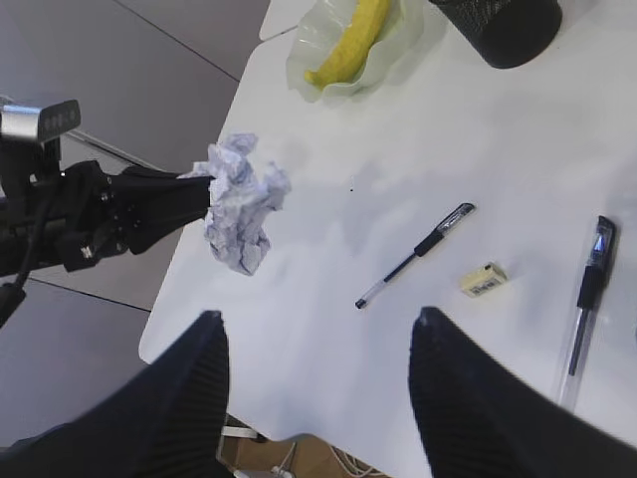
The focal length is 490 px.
(1) Is the tool tip left of the paper at (242,199)? Return a boolean.
Solution: False
(2) Is the paper at (242,199) still farther away than 20 inches along the line the tool tip is pointing? Return a boolean.
Solution: False
